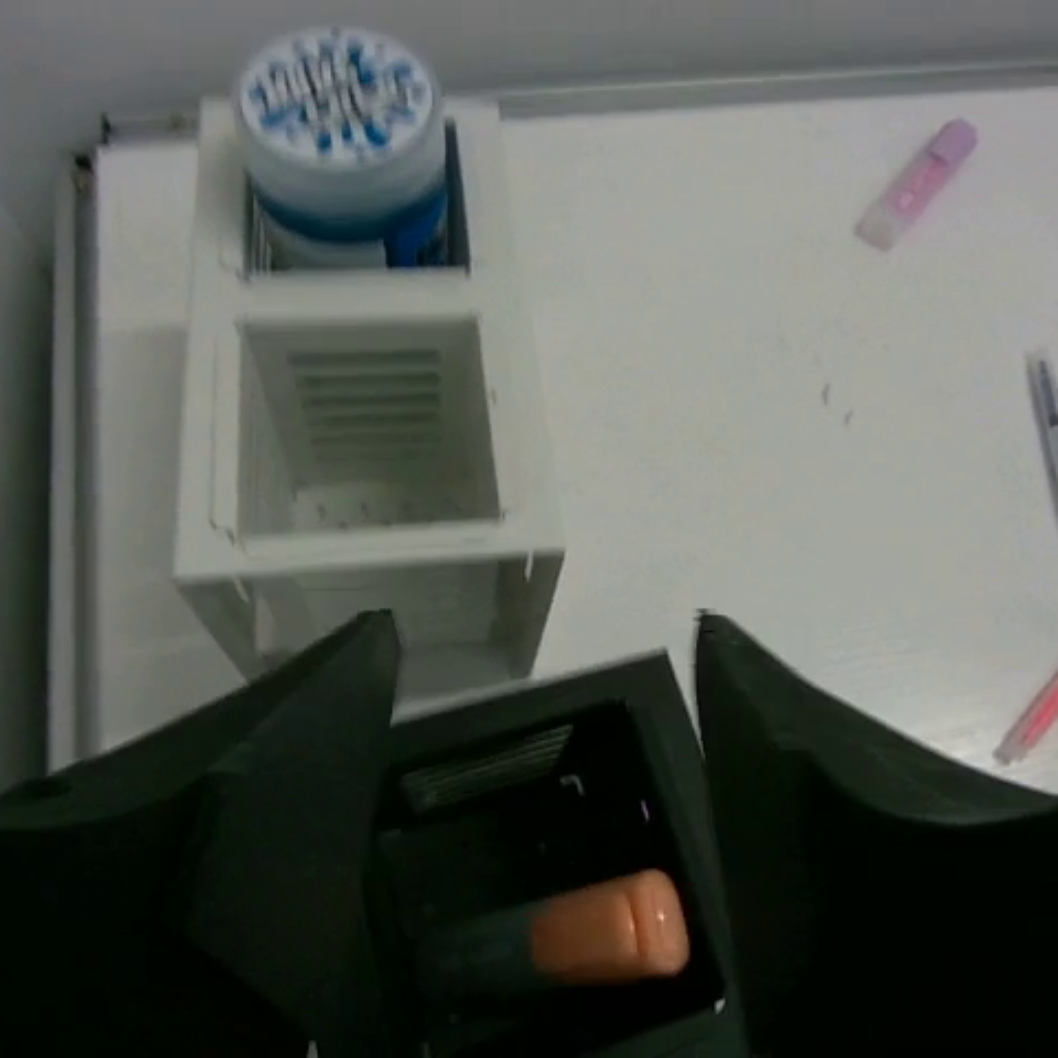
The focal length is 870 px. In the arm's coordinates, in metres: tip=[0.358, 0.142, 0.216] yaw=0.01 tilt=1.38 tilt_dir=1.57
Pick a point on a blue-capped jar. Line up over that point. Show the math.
Blue-capped jar: at (340, 122)
Where the gripper would land: (526, 834)
Error right in the picture ≈ -0.061 m
Error up in the picture ≈ 0.179 m
Picture right, in the arm's axes = (cos(yaw), sin(yaw)) = (cos(0.01), sin(0.01)) = (1.000, 0.010)
Picture up, in the arm's axes = (-sin(yaw), cos(yaw)) = (-0.010, 1.000)
Move = error right · picture right + error up · picture up = -0.061 · (1.000, 0.010) + 0.179 · (-0.010, 1.000) = (-0.063, 0.178) m
New position = tip + move = (0.358, 0.142) + (-0.063, 0.178) = (0.295, 0.320) m
Length of the move = √((-0.063)² + 0.178²) = 0.189 m
Already lined up (within 0.02 m)? 0.189 ≥ 0.02, so no
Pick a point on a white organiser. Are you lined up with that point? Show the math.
White organiser: at (371, 468)
Where the gripper would land: (526, 834)
Error right in the picture ≈ -0.067 m
Error up in the picture ≈ 0.140 m
Picture right, in the arm's axes = (cos(yaw), sin(yaw)) = (cos(0.01), sin(0.01)) = (1.000, 0.010)
Picture up, in the arm's axes = (-sin(yaw), cos(yaw)) = (-0.010, 1.000)
Move = error right · picture right + error up · picture up = -0.067 · (1.000, 0.010) + 0.140 · (-0.010, 1.000) = (-0.068, 0.139) m
New position = tip + move = (0.358, 0.142) + (-0.068, 0.139) = (0.290, 0.281) m
Length of the move = √((-0.068)² + 0.139²) = 0.155 m
Lined up (within 0.02 m)? 0.155 ≥ 0.02, so no
